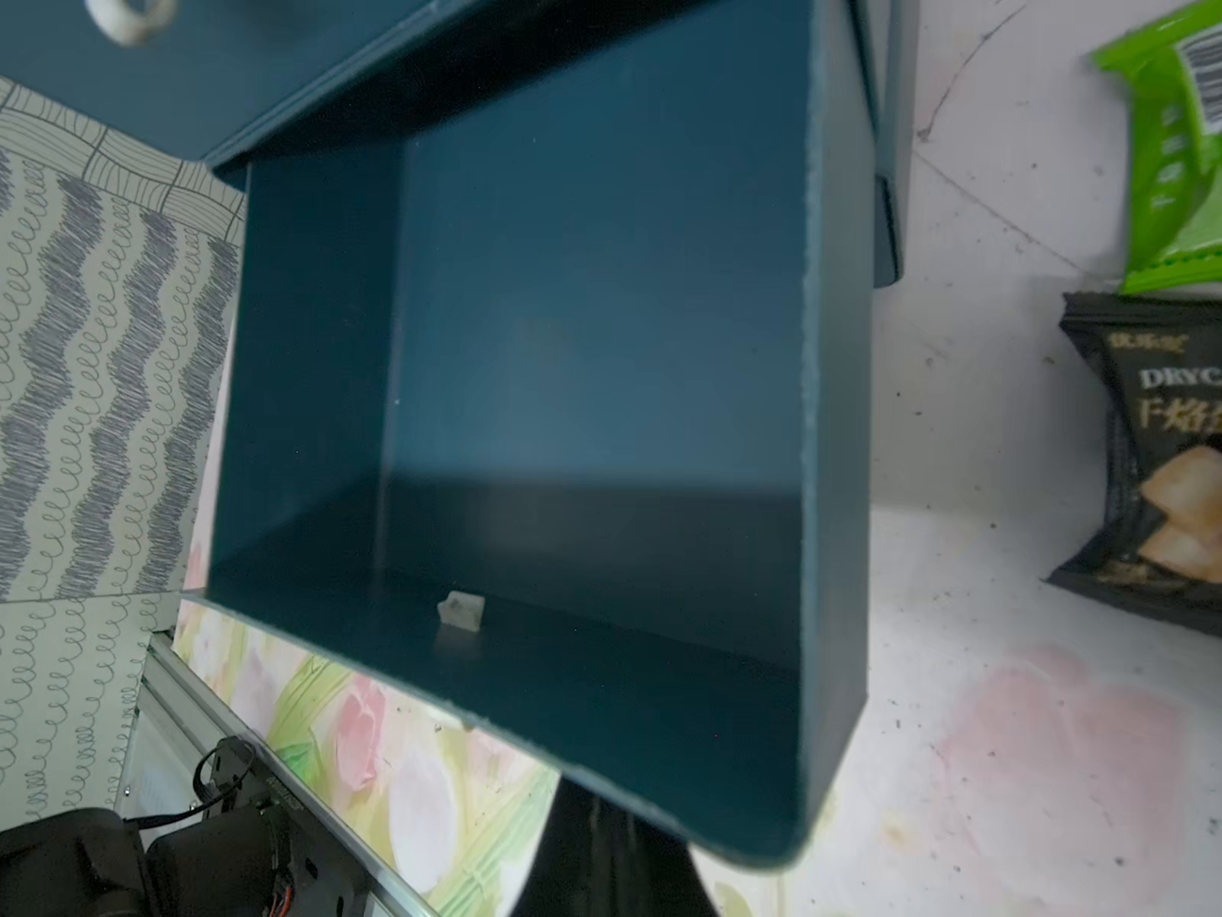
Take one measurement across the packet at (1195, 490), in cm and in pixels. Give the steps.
Physical span ~ 7.9 cm
Endpoints: (1189, 626), (1205, 301)
Apparent span = sqrt((1205 - 1189)**2 + (626 - 301)**2) = 325 px
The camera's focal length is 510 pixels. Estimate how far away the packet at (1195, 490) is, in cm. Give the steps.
Depth = focal length * physical span / apparent span = 510 * 7.9 / 325 = 12.4 cm
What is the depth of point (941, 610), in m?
0.167
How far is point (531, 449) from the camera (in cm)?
16.4
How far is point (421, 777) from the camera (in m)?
0.291
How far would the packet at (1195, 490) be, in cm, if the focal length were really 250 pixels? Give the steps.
Depth = focal length * physical span / apparent span = 250 * 7.9 / 325 = 6.1 cm
